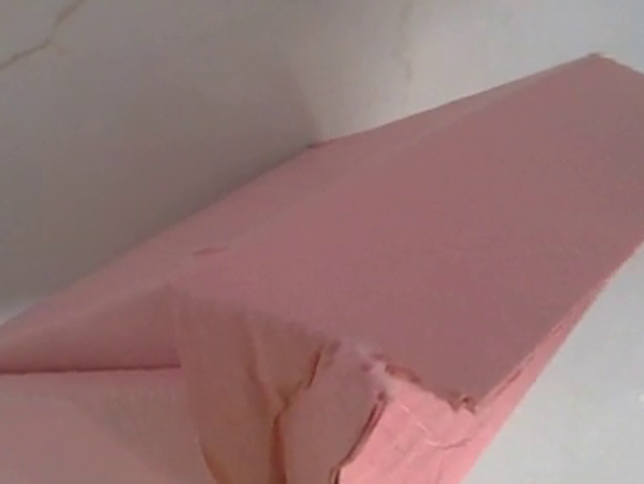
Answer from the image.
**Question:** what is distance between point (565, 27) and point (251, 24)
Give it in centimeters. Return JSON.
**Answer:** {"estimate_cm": 14.1}

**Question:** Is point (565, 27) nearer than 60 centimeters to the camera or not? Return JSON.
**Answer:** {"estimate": true}

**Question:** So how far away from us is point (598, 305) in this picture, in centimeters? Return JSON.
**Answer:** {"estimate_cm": 34.1}

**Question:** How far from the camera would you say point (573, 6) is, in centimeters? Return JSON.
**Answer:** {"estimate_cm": 31.3}

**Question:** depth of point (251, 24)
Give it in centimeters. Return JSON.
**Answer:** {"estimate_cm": 24.3}

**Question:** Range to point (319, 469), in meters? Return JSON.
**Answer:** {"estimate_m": 0.078}

